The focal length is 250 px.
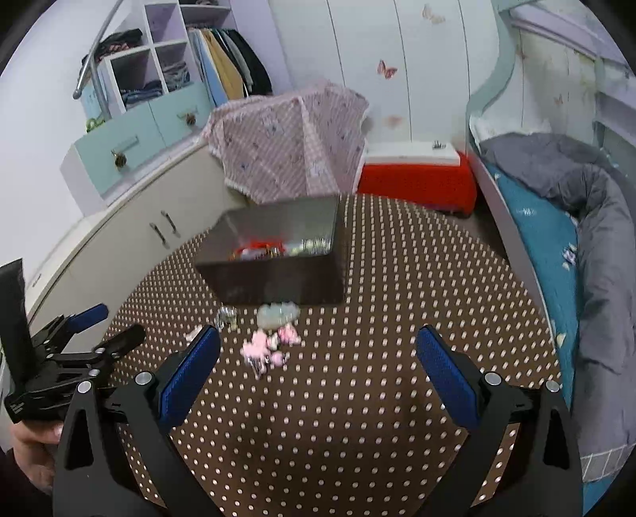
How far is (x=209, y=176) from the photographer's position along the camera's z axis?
0.973 meters

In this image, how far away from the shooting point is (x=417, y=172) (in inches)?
46.87

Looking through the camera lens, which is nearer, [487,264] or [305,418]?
[305,418]

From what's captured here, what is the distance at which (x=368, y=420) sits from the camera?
0.487 ft

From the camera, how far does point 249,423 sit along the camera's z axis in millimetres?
161

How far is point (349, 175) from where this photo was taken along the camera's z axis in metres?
1.234

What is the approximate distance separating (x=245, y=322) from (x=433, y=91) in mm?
1575

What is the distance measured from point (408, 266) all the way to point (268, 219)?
0.549 ft

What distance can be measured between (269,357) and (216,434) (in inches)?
3.42

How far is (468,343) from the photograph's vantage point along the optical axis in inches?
6.71

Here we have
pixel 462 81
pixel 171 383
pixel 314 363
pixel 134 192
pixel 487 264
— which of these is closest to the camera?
pixel 171 383

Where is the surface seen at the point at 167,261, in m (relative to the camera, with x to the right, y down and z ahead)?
(-0.254, 0.002, 0.362)

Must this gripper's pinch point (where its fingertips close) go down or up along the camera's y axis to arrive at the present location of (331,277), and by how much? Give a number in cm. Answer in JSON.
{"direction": "up", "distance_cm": 2.2}

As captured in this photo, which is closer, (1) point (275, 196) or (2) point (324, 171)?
(2) point (324, 171)

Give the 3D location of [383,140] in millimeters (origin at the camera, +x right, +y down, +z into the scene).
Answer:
(435, -780, 1439)

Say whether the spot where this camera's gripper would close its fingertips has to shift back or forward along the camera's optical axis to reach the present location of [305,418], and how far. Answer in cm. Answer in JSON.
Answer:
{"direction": "forward", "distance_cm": 3.0}

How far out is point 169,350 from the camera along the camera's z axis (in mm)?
228

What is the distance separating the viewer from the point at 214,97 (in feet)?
3.127

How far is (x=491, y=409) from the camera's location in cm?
4.8

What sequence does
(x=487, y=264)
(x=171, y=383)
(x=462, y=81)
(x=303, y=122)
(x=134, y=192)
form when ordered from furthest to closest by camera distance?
(x=462, y=81)
(x=303, y=122)
(x=134, y=192)
(x=487, y=264)
(x=171, y=383)

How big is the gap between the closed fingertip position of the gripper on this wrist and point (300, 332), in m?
0.097

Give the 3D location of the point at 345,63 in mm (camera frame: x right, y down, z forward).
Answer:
(173, -1187, 1137)

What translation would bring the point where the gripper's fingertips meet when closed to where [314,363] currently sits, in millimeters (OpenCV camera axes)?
(-3, 51, 65)

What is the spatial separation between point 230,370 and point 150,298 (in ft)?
0.659

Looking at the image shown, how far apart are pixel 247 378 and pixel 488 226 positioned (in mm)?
1498

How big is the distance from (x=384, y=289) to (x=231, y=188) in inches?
42.22

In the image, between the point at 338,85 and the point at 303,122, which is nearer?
the point at 303,122
